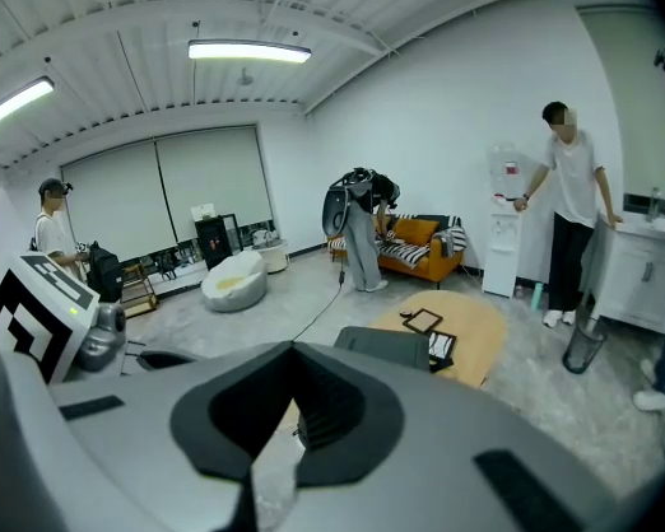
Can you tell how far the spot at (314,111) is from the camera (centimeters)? 275.4
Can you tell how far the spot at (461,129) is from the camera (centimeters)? 143.7
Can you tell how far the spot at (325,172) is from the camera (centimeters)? 309.8
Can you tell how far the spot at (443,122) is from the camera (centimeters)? 152.8
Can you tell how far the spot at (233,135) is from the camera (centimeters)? 237.9
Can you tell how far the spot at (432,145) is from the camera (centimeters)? 172.4
